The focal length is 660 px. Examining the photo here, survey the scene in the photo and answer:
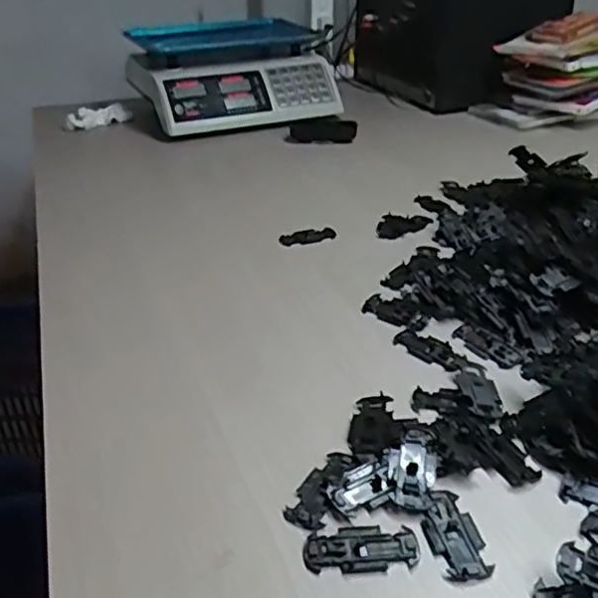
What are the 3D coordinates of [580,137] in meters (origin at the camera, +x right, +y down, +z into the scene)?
(0.466, -0.267, 1.106)

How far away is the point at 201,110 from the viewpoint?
110.0 cm

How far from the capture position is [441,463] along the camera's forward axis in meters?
0.444

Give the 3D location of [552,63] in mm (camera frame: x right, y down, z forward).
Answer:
(408, -379, 1073)

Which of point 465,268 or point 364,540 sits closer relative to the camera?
point 364,540

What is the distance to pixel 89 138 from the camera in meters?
1.168

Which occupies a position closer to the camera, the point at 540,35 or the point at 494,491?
the point at 494,491

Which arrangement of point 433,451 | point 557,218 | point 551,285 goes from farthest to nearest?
point 557,218 > point 551,285 > point 433,451

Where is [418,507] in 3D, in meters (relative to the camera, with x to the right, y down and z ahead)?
(0.074, 0.130, 0.416)

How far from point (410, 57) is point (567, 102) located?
316mm

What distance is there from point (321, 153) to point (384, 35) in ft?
1.324

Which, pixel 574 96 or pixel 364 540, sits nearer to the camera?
pixel 364 540

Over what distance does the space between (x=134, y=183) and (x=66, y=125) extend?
162 millimetres

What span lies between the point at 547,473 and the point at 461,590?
114mm

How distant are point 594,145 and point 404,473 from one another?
0.853 meters

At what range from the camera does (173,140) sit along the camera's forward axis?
1.114 m

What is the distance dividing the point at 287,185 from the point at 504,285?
22.71 inches

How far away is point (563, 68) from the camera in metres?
1.078

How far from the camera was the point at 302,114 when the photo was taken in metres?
1.184

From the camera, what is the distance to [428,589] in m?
0.371

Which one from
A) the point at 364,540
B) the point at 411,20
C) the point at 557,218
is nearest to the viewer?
the point at 364,540

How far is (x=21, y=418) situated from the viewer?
1423mm

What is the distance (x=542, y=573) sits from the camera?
36.9 centimetres
